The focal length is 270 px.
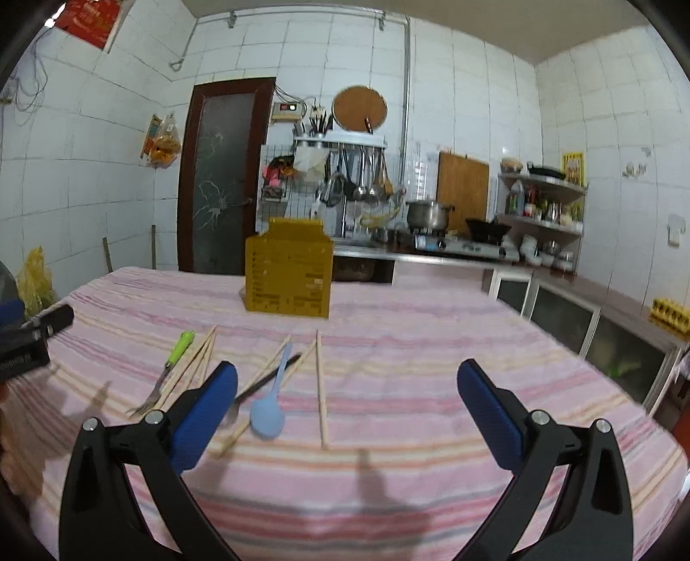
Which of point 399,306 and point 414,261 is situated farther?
point 414,261

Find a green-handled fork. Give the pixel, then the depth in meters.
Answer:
[166,371], 0.248 meters

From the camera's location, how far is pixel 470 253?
1312 mm

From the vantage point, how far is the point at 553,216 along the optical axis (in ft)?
4.617

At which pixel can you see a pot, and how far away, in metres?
(429, 216), 1.352 metres

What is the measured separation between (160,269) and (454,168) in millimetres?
2323

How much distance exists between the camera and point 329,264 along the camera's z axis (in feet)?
1.432

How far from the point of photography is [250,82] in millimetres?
1386

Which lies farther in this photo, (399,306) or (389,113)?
(389,113)

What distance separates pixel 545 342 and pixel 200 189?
6.561ft

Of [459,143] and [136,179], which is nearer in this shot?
[136,179]

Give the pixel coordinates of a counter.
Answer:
[604,298]

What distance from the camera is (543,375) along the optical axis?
10.92 inches

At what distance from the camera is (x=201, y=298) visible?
0.473 metres

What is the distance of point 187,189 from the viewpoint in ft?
5.157

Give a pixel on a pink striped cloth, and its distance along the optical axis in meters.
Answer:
(431, 345), 0.373 meters

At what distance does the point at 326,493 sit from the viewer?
146 millimetres

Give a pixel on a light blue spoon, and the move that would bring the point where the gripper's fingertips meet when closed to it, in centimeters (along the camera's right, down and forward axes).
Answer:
(270,410), offset (-7.2, 8.3, 9.3)

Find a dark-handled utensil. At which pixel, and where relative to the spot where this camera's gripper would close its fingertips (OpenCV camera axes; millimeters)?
(260, 383), offset (-94, 72, 134)

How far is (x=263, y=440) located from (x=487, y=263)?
55.19 inches

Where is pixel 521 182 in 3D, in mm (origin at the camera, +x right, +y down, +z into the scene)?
(1295, -745, 1553)

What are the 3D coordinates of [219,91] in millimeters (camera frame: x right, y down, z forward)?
(-913, -1380, 1379)

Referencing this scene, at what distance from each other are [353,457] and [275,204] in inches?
66.00
